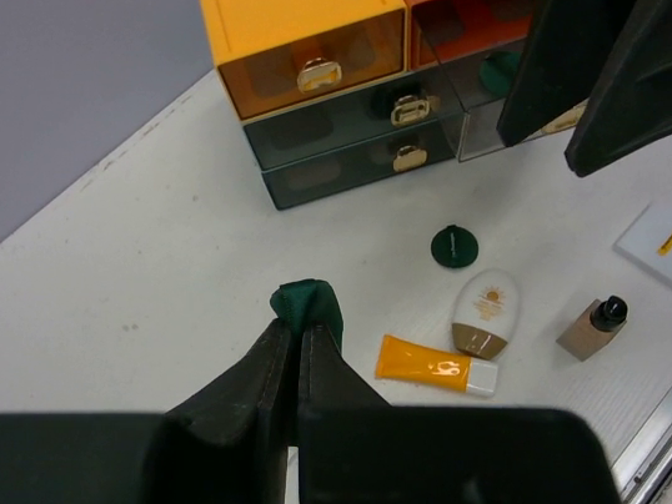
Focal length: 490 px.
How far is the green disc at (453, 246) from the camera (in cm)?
53.3
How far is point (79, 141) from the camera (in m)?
0.65
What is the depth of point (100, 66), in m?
0.61
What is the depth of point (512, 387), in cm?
47.5
